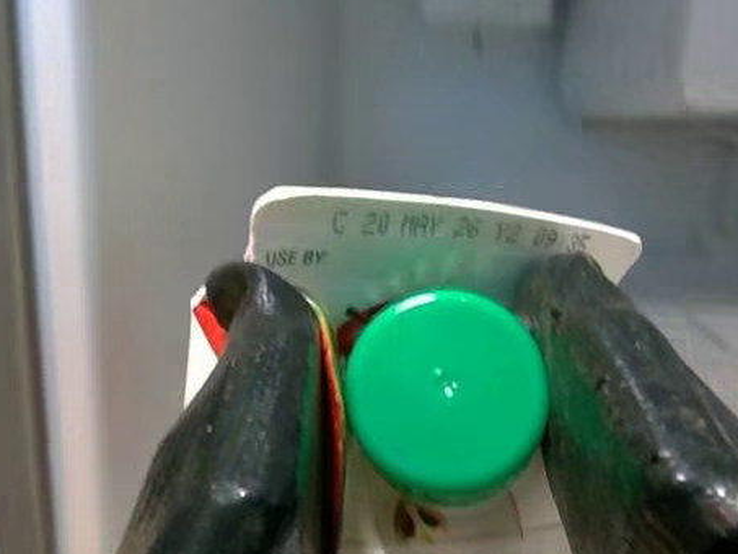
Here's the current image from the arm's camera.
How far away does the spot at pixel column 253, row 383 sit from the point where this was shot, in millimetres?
69mm, roughly.
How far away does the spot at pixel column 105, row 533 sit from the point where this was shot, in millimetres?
177mm, roughly.
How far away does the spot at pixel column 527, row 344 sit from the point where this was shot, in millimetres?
87mm, roughly.
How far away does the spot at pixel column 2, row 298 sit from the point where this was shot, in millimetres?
148mm, roughly.
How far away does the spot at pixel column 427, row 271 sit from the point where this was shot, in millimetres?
98mm, roughly.
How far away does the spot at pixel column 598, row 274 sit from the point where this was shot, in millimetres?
93mm, roughly.
